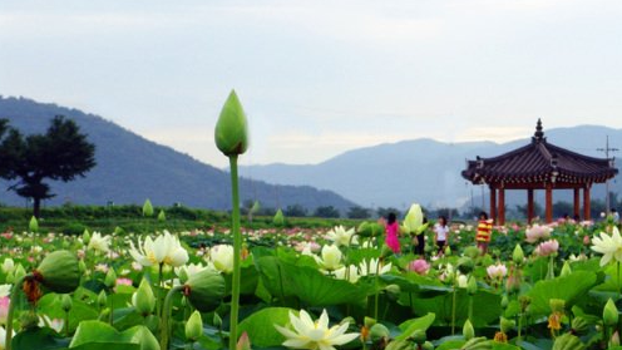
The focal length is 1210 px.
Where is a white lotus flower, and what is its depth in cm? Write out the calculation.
Position in the image: (316, 335)
Edge pixels: (274, 324), (351, 340)
Size in pixels = √((351 - 274)² + (340 - 324)²) = 79 px
Real size ≈ 20.0 cm
Distance from the camera = focal length · real size / size in pixels = 1210 · 20.0 / 79 = 306.3 cm
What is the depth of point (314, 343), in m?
3.06
